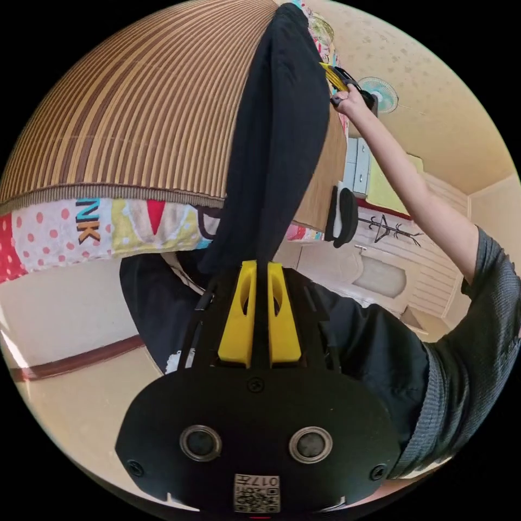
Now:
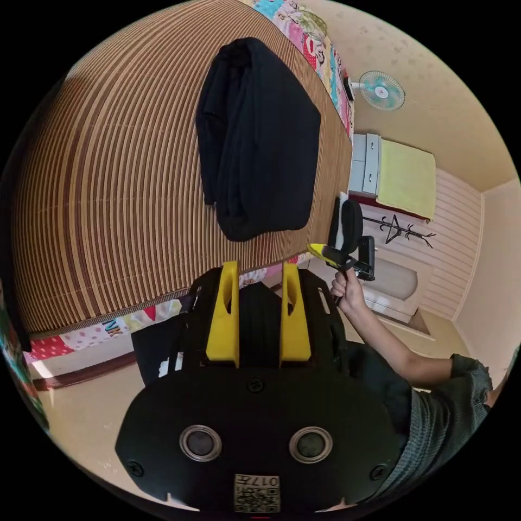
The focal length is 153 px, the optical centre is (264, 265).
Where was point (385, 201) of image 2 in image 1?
[374, 201]
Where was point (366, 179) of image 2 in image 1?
[357, 179]
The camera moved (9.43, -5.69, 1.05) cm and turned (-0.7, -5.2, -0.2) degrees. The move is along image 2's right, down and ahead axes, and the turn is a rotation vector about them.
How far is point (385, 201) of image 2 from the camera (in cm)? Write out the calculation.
In image 1: (374, 201)
Lens distortion: too large to triangulate
Depth ≈ 144.6 cm
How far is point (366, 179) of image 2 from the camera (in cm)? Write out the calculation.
In image 1: (357, 179)
Lens distortion: too large to triangulate
Depth ≈ 145.0 cm
